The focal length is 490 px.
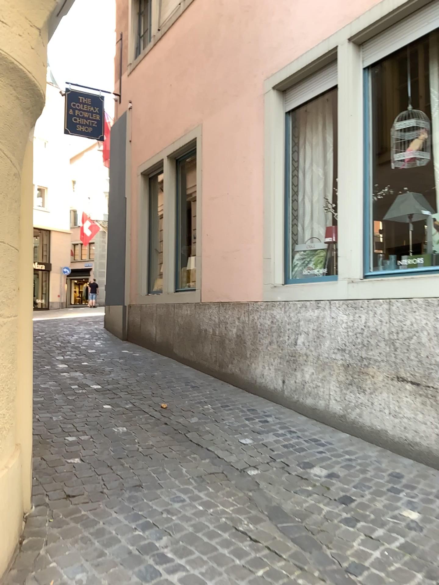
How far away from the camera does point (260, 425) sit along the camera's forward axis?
160 inches

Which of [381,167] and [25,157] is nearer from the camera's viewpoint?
[25,157]

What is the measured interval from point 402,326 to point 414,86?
6.43ft

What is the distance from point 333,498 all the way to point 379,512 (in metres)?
0.27

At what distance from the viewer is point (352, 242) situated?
13.3ft

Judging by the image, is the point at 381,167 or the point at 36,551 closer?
the point at 36,551

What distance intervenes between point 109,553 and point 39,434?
1.61 metres

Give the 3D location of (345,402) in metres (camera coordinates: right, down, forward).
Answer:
(1.01, 0.90, 3.94)

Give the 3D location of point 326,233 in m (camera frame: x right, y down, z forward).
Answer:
(0.97, -0.52, 4.43)

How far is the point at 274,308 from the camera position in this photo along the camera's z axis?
473cm

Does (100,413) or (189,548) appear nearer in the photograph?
(189,548)

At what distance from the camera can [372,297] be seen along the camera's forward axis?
3.80m

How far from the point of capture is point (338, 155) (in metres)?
4.16

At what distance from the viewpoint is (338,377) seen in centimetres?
402

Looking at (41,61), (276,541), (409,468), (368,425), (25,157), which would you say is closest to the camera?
(41,61)

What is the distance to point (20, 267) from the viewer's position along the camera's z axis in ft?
7.85

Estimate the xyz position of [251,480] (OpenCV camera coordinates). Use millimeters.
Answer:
(191, 1164, 3006)

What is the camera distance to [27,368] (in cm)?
244

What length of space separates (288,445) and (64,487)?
163cm

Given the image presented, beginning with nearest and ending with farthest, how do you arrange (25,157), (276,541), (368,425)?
1. (25,157)
2. (276,541)
3. (368,425)

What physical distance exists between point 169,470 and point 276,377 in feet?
6.16

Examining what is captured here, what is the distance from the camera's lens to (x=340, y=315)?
159 inches

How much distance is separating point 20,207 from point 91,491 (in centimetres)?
156
